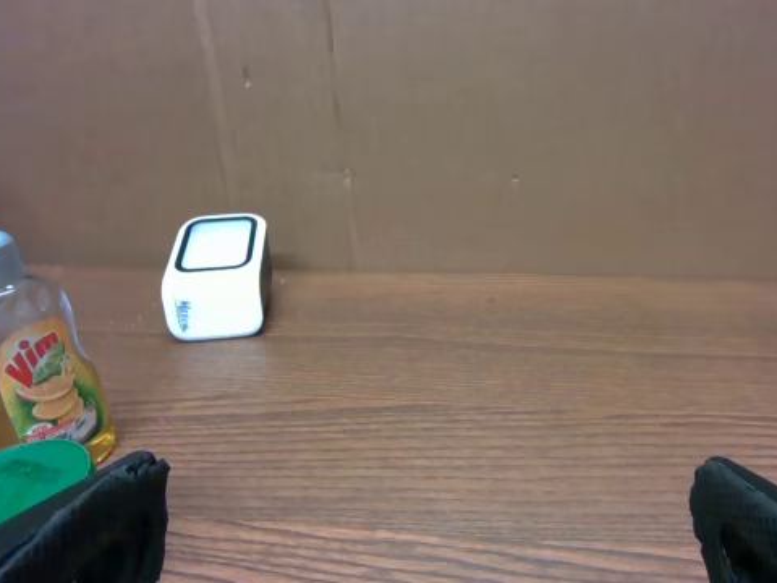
Question: do i go right to grab the yellow bottle?
Options: Yes | No
Answer: No

Question: Find the depth of the yellow bottle.
Options: 20.0 cm | 30.6 cm
Answer: 30.6 cm

